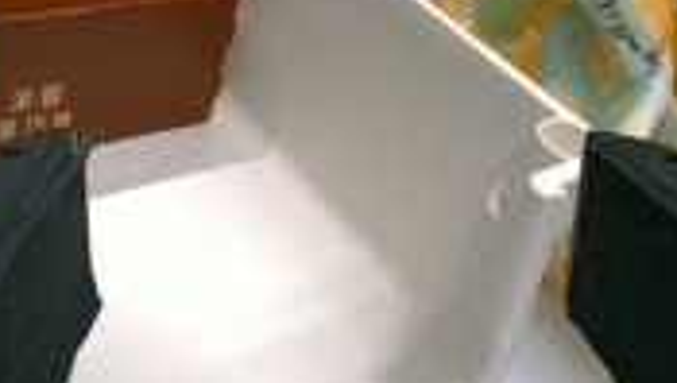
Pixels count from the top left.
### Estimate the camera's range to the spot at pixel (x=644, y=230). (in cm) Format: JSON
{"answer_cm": 9.2}

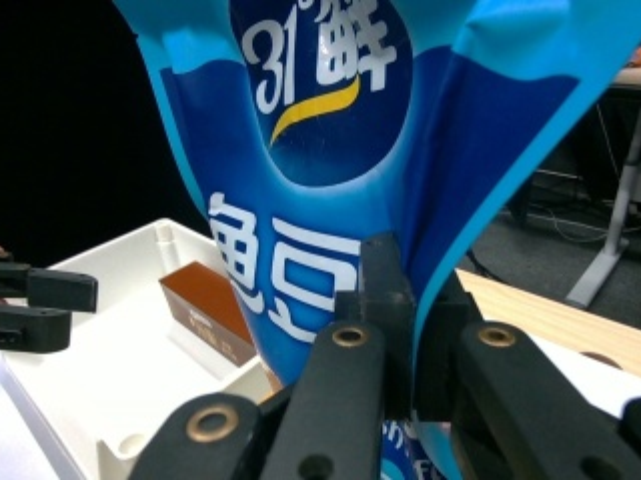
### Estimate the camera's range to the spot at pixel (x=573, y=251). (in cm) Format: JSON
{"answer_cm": 162.4}

